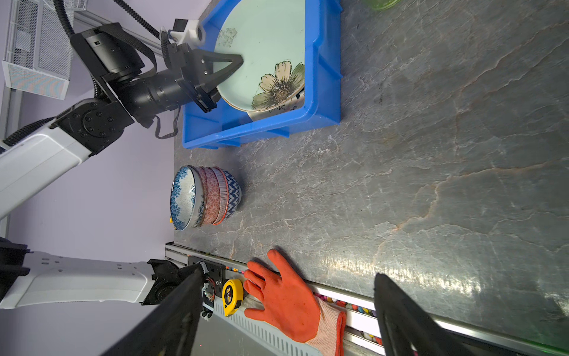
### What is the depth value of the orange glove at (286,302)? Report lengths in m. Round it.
0.34 m

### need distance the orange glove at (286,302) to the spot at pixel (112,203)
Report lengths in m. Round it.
0.67 m

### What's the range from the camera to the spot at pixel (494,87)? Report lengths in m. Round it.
0.20 m

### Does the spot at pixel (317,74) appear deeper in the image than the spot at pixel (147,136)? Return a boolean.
false

